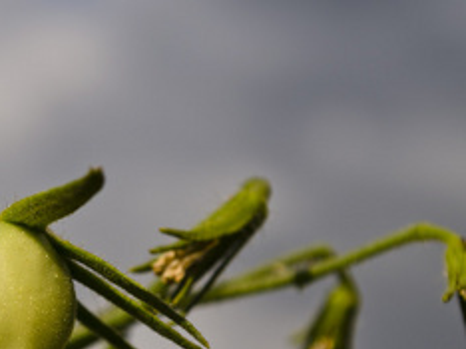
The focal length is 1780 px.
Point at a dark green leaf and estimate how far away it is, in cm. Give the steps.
Location: (126, 286)
Edges: (50, 236), (208, 342)
Span in pixels = √((208 − 50)² + (342 − 236)²) = 190 px
Real span ≈ 1.8 cm
Distance = focal length × real span / span in pixels = 1780 × 1.8 / 190 = 16.9 cm
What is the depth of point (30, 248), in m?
0.167
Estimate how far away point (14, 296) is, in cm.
16.6
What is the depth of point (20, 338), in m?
0.167
